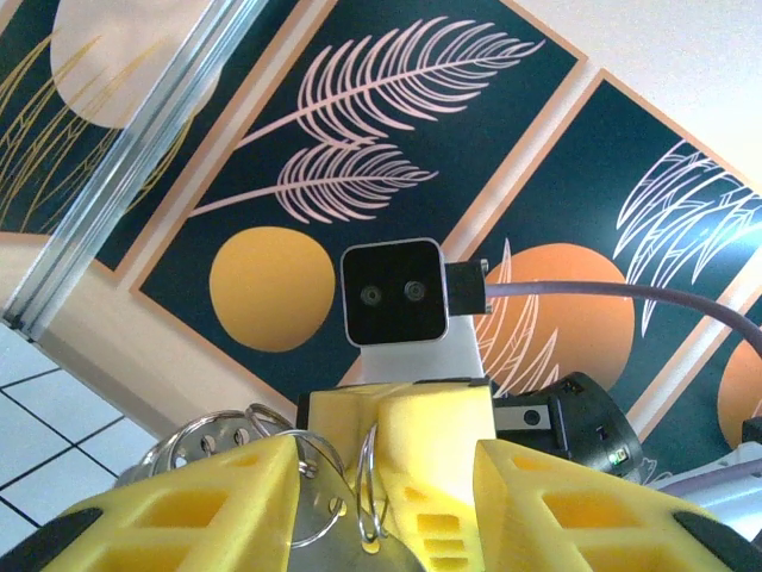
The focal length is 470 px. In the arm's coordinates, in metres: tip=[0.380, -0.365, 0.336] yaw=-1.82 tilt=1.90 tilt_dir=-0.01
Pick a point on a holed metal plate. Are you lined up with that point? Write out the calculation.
Holed metal plate: at (304, 524)
Going straight down, the gripper lands at: (385, 460)
Error right in the picture ≈ -0.003 m
Error up in the picture ≈ 0.009 m (measured in the arm's xy plane; from this camera angle, the point appears below the landing spot)
Picture right, in the arm's axes = (cos(yaw), sin(yaw)) = (cos(-1.82), sin(-1.82)) = (-0.247, -0.969)
Picture up, in the arm's axes = (-sin(yaw), cos(yaw)) = (0.969, -0.247)
Move = error right · picture right + error up · picture up = -0.003 · (-0.247, -0.969) + 0.009 · (0.969, -0.247) = (0.009, 0.001) m
Goal = tip + move = (0.380, -0.365) + (0.009, 0.001) = (0.389, -0.364) m
Length of the move = √(0.009² + 0.001²) = 0.009 m
Lined up (within 0.02 m)? 0.009 < 0.02, so yes
